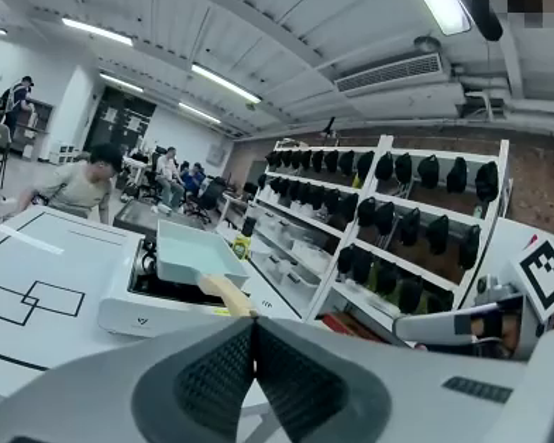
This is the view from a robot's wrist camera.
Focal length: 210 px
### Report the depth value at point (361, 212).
1.82 m

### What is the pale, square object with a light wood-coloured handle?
It is a square pan.

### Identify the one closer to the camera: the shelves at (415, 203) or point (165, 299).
point (165, 299)

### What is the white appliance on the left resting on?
It is resting on a white table with black lines on it.

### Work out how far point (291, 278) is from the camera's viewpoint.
2.21 m

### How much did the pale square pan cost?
The photo can't show that.

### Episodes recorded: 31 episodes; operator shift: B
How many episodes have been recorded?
31 episodes

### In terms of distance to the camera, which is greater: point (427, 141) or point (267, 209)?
point (267, 209)

